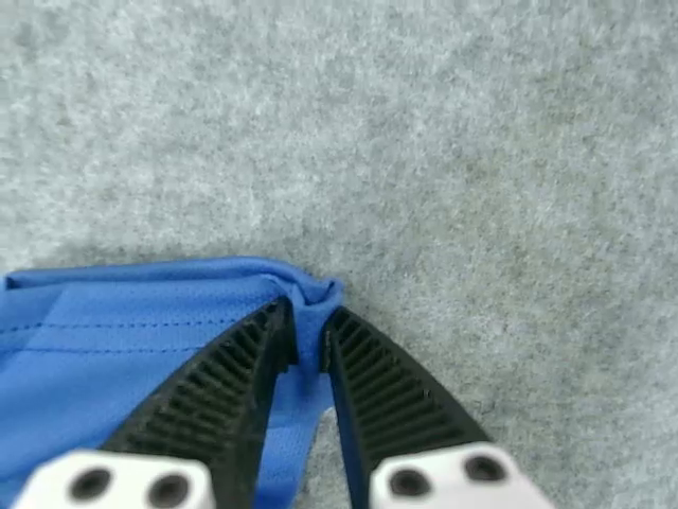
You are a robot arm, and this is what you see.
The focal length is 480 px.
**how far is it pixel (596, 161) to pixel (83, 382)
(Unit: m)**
0.153

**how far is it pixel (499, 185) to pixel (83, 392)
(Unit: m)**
0.126

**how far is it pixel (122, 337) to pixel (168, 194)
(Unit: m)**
0.040

